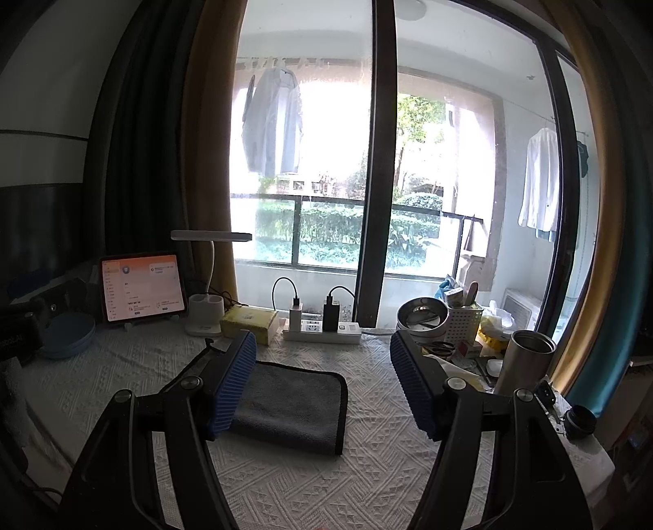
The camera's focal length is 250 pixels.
pixel column 108, row 230 camera depth	0.573 m.
range to pixel column 429, row 142	1.598 m.
pixel column 145, row 262 camera range	0.559 m.
